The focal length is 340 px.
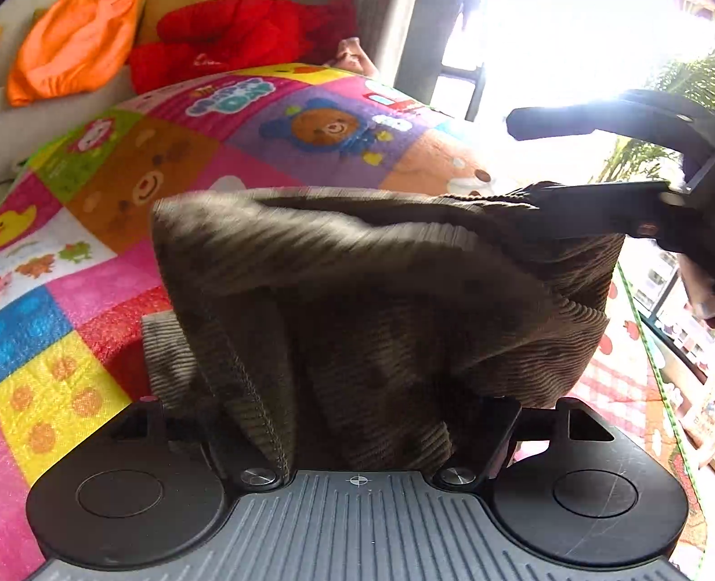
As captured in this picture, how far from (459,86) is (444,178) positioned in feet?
8.75

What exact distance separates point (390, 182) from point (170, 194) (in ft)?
0.87

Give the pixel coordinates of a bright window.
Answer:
[560, 57]

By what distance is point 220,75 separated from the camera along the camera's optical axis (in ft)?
1.65

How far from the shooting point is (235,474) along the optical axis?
0.06 meters

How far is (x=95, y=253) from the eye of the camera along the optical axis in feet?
1.01

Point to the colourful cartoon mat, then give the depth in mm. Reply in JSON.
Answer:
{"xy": [130, 188], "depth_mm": 365}

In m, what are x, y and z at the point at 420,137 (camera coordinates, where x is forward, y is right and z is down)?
(0.403, 0.081, -0.198)

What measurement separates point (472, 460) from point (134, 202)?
0.45m

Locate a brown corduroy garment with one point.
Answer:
[379,296]

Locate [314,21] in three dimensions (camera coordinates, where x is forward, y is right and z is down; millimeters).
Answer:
(645, -106, -667)

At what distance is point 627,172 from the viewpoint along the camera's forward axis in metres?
1.30

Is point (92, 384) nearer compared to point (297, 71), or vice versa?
point (92, 384)

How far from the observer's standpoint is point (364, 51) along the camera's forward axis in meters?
0.68

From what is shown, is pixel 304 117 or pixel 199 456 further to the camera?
pixel 304 117

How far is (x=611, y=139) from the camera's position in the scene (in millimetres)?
1358

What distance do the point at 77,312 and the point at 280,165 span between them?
0.27 meters

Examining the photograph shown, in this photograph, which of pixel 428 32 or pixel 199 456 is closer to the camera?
pixel 199 456

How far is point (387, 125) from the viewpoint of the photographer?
0.41 meters

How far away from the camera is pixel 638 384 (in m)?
0.29
